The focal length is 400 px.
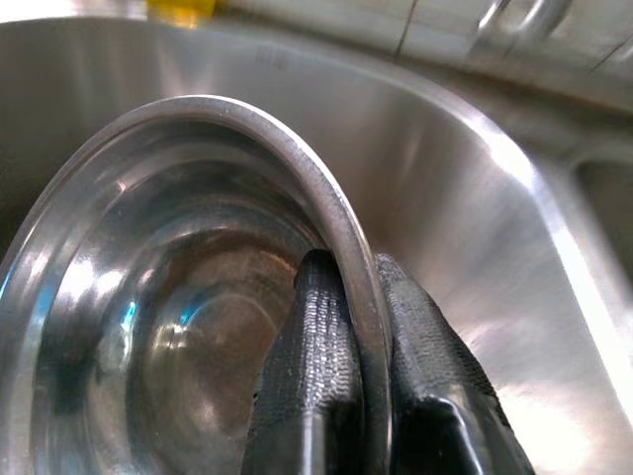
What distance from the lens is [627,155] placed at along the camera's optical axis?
336mm

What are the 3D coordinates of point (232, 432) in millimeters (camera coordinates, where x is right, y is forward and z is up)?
(-26, 125, -63)

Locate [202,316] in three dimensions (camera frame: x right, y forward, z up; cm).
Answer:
(-4.0, 14.0, -2.9)

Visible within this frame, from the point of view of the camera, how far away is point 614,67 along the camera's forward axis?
28.7 centimetres

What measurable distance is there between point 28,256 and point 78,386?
4.7 centimetres

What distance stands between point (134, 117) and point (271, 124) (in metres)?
0.048

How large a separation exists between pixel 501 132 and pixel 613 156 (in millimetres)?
110

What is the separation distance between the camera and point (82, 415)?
132 mm

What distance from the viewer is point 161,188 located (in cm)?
13.4

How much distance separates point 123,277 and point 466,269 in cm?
26.3

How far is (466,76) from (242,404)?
35.3 cm

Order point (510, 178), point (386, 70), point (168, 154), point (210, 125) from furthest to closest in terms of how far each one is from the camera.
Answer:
point (386, 70) > point (510, 178) > point (168, 154) > point (210, 125)

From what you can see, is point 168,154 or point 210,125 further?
point 168,154

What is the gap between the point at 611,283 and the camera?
0.216m

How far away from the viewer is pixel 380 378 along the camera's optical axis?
62mm

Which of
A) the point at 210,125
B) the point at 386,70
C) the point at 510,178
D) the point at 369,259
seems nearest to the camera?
the point at 369,259

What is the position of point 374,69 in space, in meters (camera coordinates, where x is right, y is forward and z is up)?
(0.053, 0.358, 0.146)

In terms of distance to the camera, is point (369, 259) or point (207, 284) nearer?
point (369, 259)

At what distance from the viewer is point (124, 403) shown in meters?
0.135

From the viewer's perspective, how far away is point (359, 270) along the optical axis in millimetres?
66

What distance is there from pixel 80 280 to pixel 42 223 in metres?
0.023

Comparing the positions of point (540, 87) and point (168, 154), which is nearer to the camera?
point (168, 154)

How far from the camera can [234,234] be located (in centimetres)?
13.6
